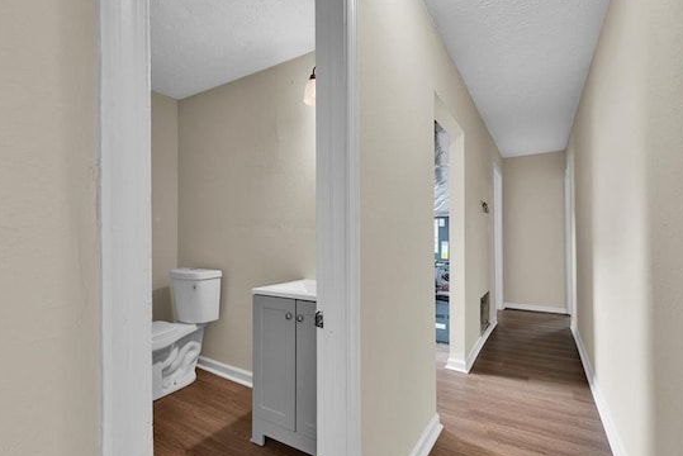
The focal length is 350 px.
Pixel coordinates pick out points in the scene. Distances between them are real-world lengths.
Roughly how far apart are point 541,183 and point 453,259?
128 inches

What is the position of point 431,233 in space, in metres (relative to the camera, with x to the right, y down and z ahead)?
(0.53, 0.03, 2.01)

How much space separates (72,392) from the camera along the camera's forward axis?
0.44 meters

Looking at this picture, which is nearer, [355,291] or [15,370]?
[15,370]

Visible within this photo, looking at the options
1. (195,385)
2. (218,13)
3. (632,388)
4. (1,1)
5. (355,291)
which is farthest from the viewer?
(195,385)

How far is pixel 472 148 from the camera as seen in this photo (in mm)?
3125

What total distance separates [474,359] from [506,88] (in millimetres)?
2387

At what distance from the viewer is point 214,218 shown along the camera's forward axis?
2884 mm

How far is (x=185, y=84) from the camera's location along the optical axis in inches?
113

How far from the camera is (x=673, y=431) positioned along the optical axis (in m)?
1.02

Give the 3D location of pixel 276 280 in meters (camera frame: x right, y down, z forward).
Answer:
(-0.46, 0.38, 2.51)

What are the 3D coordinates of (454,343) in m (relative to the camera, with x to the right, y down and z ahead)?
(0.97, 1.00, 2.94)

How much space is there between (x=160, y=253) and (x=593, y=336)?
11.4ft

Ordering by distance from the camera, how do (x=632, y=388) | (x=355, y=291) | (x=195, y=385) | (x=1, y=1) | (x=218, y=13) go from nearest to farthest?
(x=1, y=1), (x=355, y=291), (x=632, y=388), (x=218, y=13), (x=195, y=385)

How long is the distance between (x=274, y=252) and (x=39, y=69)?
7.03 feet

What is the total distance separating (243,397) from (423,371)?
4.36ft

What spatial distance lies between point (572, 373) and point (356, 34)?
10.1 ft

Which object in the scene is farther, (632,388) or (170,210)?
(170,210)

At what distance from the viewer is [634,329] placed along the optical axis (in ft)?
4.67

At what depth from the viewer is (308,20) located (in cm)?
207

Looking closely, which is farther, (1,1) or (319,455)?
(319,455)

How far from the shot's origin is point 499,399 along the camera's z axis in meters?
2.36

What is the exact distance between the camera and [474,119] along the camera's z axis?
3.24 meters
